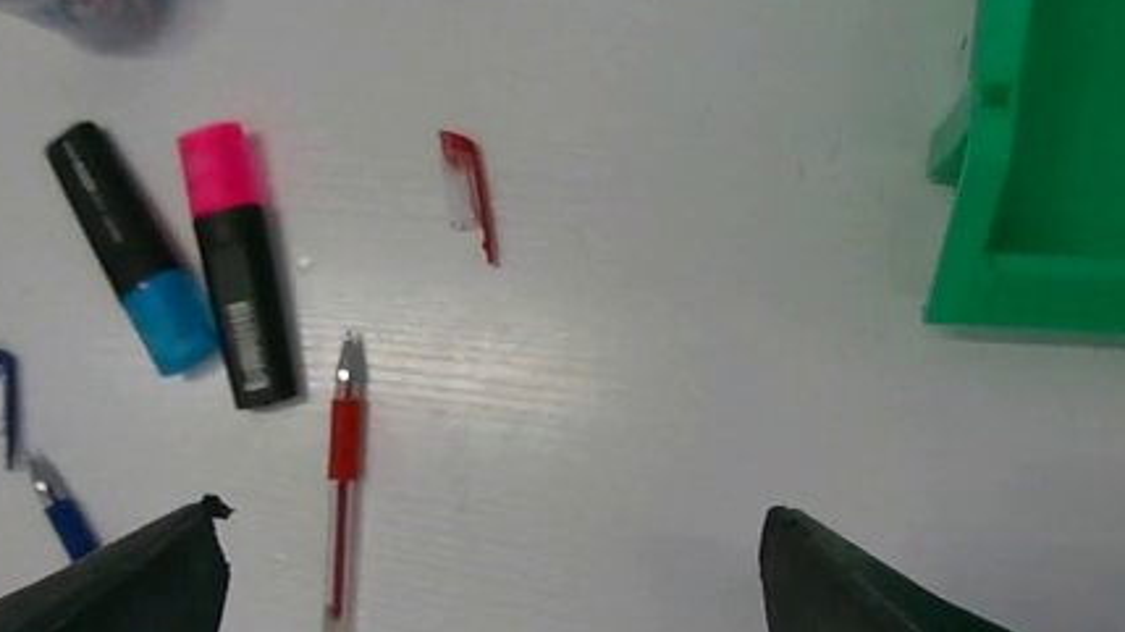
Input: Camera-to-blue-ended highlighter at pixel x=158, y=295 range, in cm? Roughly is fine.
Output: 38 cm
Input: Does the blue-ended highlighter at pixel x=158, y=295 stretch wider than 1 cm? Return a boolean.
Output: true
Input: is the pink-ended highlighter at pixel x=218, y=156 thinner than 5.9 cm across
Return a boolean.
Output: true
Input: What length does the pink-ended highlighter at pixel x=218, y=156 have, in cm? Roughly is fine.
Output: 10 cm
